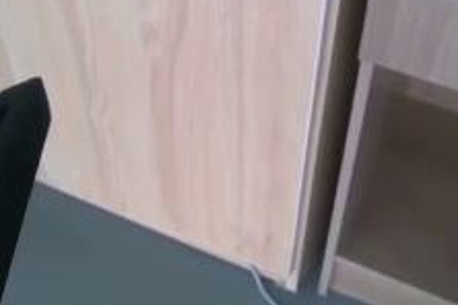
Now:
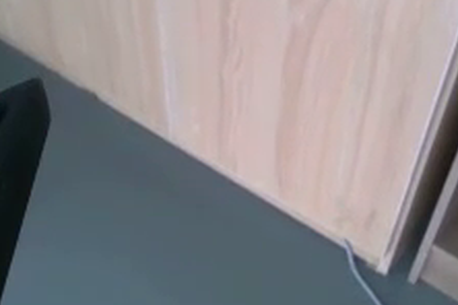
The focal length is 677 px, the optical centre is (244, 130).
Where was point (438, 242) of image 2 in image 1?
[340, 253]
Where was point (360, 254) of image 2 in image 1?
[266, 275]
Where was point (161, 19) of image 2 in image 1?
[17, 68]
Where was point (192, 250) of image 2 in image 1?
[93, 301]
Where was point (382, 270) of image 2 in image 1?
[291, 288]
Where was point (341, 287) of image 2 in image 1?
out of view
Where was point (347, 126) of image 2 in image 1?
[227, 155]
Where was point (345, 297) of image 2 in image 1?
out of view
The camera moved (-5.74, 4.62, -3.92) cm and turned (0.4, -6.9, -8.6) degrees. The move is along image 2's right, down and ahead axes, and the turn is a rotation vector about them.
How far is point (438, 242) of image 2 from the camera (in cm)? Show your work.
Same point in image 1: (340, 253)
Lens distortion: small
Corrected for the turn = (340, 253) rotated by (-0.4, 6.9, 8.6) degrees = (404, 280)
Disparity in y = 280 - 242 = 38 px
Pixels from centre = 280 - 130 = 150 px
Depth = (focal length * move down - pixels from centre * move ahead) / disparity = (677 * 4.62 - 150 * (-3.92)) / 38 = (3127.74 - (-588)) / 38 = 3715.74 / 38 = 97.8 cm
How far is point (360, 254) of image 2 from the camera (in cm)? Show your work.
Same point in image 1: (266, 275)
Lens distortion: small
Corrected for the turn = (266, 275) rotated by (-0.4, 6.9, 8.6) degrees = (325, 289)
Disparity in x = 325 - 360 = -35 px
Pixels from centre = 325 - 244 = 81 px
Depth = (focal length * move right - pixels from centre * move ahead) / disparity = (677 * (-5.74) - 81 * (-3.92)) / (-35) = (-3885.98 - (-317.52)) / (-35) = -3568.46 / (-35) = 102.0 cm
